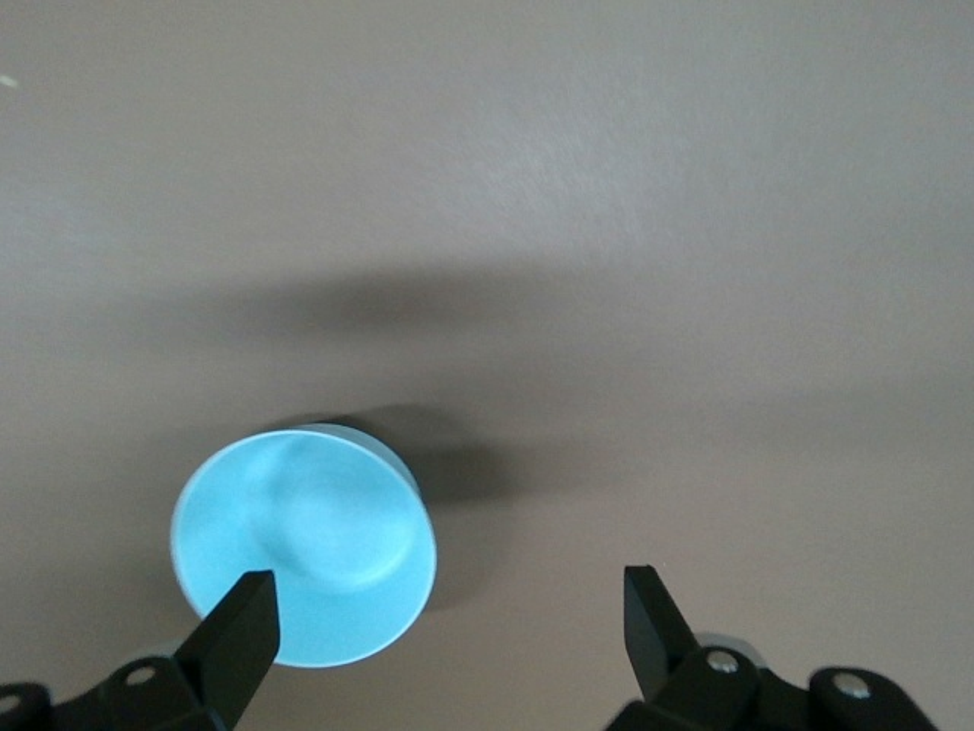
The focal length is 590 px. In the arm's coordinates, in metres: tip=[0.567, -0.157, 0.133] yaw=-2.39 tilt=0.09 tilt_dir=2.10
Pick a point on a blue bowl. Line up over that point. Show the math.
Blue bowl: pixel (312, 503)
Spot straight below the gripper: (472, 429)
Gap right in the image ≈ -0.086 m
Gap up in the image ≈ -0.040 m
Image right, in the arm's axes = (cos(yaw), sin(yaw)) = (cos(-2.39), sin(-2.39)) = (-0.731, -0.683)
Image up, in the arm's axes = (-sin(yaw), cos(yaw)) = (0.683, -0.731)
Move = gap right * image right + gap up * image up = -0.086 * (-0.731, -0.683) + (-0.040) * (0.683, -0.731) = (0.036, 0.088) m
New position = tip + move = (0.567, -0.157) + (0.036, 0.088) = (0.603, -0.069) m
Distance to move = sqrt(0.036^2 + 0.088^2) = 0.095 m
Already lined up (within 0.02 m)? 0.095 >= 0.02, so no
